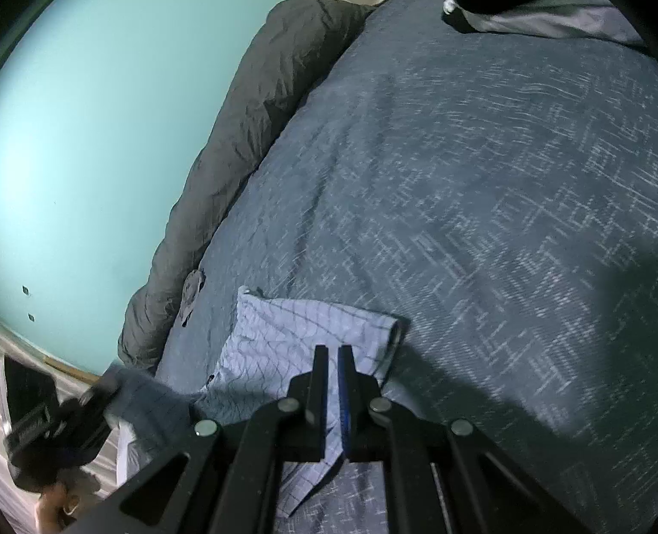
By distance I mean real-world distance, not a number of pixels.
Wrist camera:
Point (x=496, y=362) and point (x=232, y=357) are 276 mm apart.
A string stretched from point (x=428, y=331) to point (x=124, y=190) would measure 1254 mm.
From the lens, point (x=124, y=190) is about 858 mm away.
